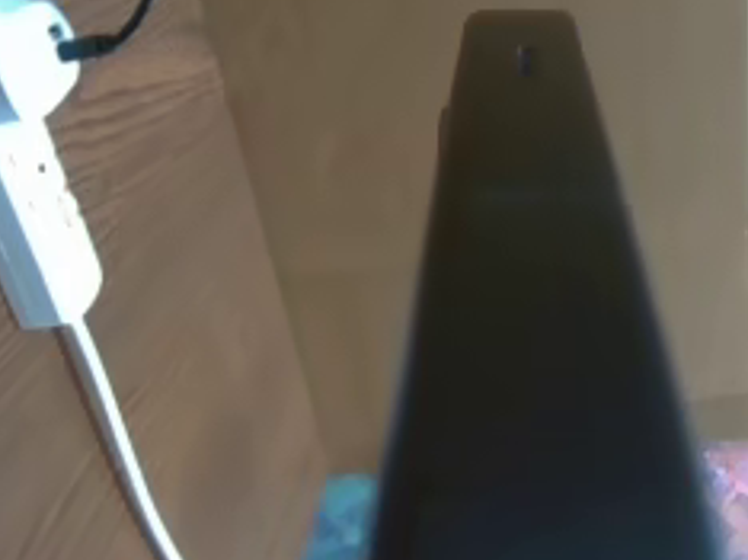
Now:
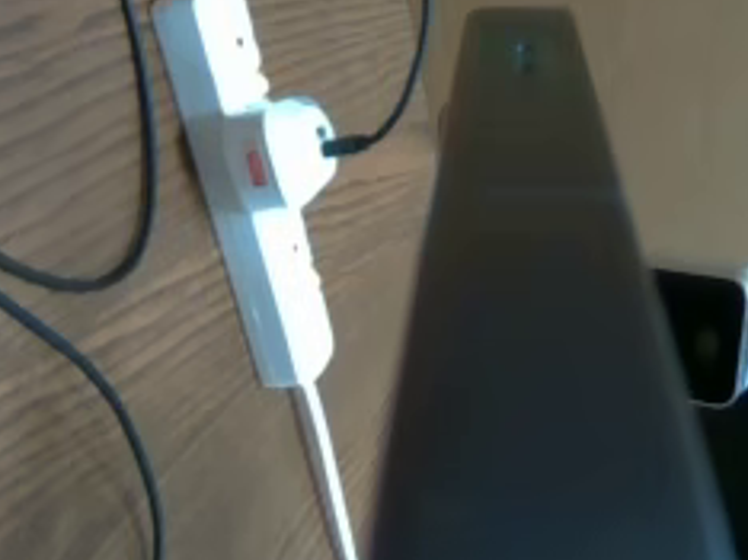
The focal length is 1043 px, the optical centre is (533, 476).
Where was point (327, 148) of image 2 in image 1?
[65, 51]
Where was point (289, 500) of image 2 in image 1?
[65, 453]
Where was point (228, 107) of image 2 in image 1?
out of view
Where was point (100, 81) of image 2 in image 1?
out of view
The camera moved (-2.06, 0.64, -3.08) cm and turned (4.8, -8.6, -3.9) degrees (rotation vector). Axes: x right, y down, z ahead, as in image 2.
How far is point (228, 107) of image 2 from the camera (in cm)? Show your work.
Same point in image 1: out of view, so can't triangulate
Depth ≈ 51.3 cm
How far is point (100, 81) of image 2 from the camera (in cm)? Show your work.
Same point in image 1: out of view, so can't triangulate
Depth ≈ 45.3 cm
